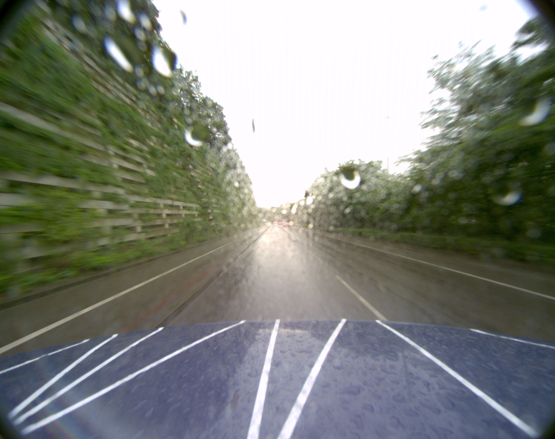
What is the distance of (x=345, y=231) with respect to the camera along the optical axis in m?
18.0

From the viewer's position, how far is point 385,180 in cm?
1305

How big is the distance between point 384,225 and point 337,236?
4202 mm

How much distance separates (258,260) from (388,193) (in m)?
9.61

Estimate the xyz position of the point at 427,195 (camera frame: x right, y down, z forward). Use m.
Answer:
(8.98, -1.59, 11.72)

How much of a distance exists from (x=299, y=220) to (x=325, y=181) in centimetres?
3656

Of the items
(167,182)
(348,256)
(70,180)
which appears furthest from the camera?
(167,182)

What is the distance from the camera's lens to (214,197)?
70.3ft

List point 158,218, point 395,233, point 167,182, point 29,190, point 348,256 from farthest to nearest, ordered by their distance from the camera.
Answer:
1. point 167,182
2. point 395,233
3. point 158,218
4. point 348,256
5. point 29,190

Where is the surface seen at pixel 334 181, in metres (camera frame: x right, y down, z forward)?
(6.41, -4.63, 22.47)

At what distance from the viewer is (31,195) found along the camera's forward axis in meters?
4.71

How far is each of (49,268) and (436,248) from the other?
1228 cm

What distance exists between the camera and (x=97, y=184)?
6.45 meters

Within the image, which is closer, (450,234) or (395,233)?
(450,234)

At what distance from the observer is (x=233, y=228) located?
25.9m

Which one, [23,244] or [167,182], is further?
[167,182]

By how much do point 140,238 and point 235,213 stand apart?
1910 centimetres

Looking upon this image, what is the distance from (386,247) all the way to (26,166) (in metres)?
13.3

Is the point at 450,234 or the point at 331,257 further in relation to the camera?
the point at 450,234

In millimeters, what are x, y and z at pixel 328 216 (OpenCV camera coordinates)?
(6597, -686, 25670)

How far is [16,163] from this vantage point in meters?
4.53

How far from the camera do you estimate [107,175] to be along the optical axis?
287 inches

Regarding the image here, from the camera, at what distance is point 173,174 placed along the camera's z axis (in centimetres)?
1428
